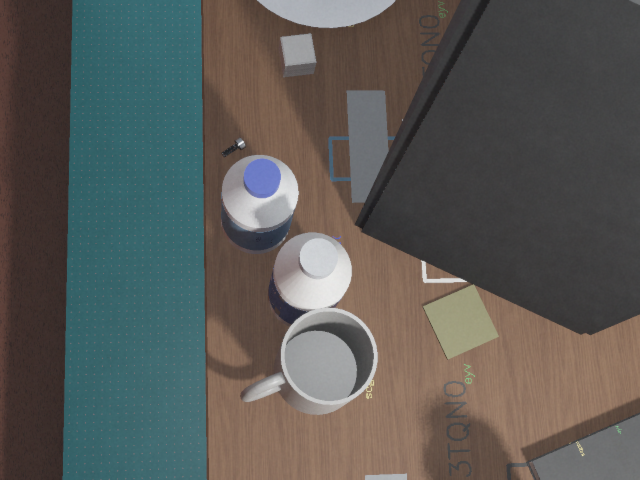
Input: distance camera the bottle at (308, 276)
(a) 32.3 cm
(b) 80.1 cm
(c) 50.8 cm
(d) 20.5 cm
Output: b
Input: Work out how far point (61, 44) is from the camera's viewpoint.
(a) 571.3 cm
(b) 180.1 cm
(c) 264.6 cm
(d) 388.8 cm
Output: b
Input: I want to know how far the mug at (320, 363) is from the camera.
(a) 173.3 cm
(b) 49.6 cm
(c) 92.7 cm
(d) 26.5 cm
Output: c
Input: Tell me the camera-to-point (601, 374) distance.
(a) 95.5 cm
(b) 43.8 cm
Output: a
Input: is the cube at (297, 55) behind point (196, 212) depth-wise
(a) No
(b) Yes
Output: a
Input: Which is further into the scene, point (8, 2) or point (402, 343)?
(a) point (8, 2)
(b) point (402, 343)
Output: a
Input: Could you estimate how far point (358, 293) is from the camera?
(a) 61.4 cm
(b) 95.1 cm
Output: b
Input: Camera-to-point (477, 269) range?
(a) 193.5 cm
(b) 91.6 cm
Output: b
